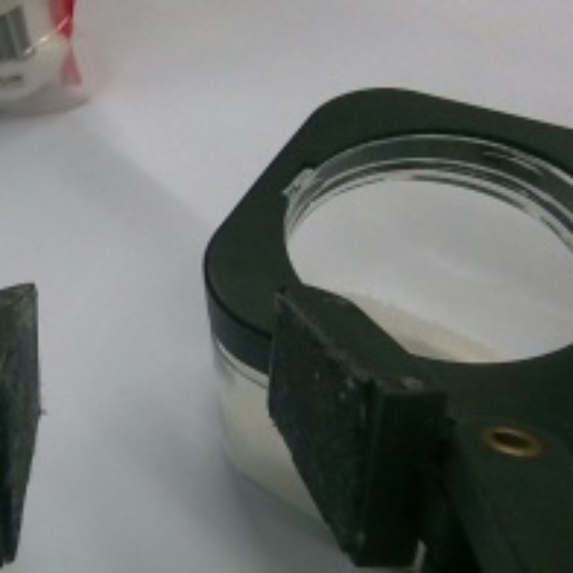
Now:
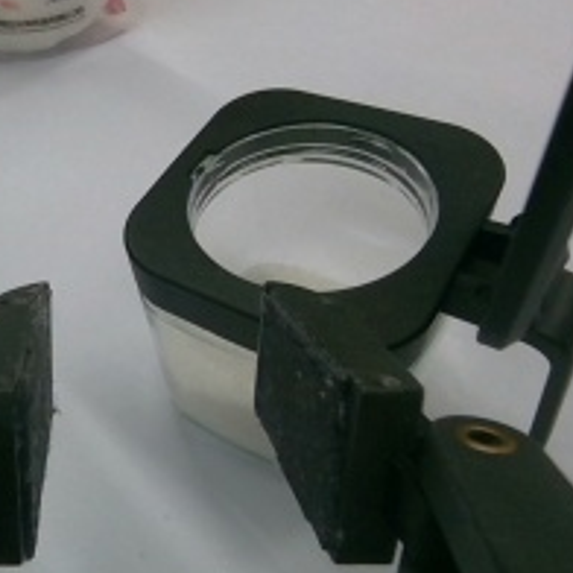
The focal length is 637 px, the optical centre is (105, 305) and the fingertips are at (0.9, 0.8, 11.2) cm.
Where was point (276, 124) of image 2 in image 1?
[388, 133]
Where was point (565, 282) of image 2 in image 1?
out of view
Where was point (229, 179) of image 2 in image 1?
[324, 198]
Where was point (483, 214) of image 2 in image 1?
out of view
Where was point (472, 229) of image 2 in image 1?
out of view
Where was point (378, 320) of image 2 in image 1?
[566, 409]
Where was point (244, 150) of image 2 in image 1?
[345, 164]
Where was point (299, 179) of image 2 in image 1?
[406, 202]
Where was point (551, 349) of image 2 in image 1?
out of view
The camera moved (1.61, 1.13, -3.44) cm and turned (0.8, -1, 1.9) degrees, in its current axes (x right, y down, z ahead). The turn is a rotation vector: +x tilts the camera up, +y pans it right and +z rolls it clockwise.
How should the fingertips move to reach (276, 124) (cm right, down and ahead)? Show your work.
Match in image 1: (388, 133)
Lens distortion: small
Without the rotation = (388, 133) rotated by (-0.8, 1, -1.9) degrees = (395, 132)
Disparity in x = 395 - 276 = 119 px
Pixels from centre = 395 - 105 = 290 px
Depth = (focal length · move right - pixels from centre · move ahead) / disparity = (637 · 1.61 - 290 · (-3.44)) / 119 = (1025.57 - (-997.6)) / 119 = 2023.17 / 119 = 17.0 cm
Right of the camera = (x - centre x) · depth / focal length = (276 - 105) · 17.0 / 637 = 4.6 cm
Down from the camera = (y - centre y) · depth / focal length = (124 - 305) · 17.0 / 637 = -4.8 cm
From the fingertips = (right, down, depth) - fingertips = (4.6, -4.8, 17.0) - (0.9, 0.8, 11.2) = (3.7, -5.6, 5.8) cm
Between the fingers? no
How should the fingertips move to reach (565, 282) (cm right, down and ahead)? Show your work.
Match in image 1: out of view, so can't triangulate
Depth ≈ 13.1 cm
Right of the camera = (x - centre x) · depth / focal length = (565 - 105) · 13.1 / 637 = 9.5 cm
Down from the camera = (y - centre y) · depth / focal length = (282 - 305) · 13.1 / 637 = -0.5 cm
From the fingertips = (right, down, depth) - fingertips = (9.5, -0.5, 13.1) - (0.9, 0.8, 11.2) = (8.6, -1.3, 1.9) cm
Between the fingers? no
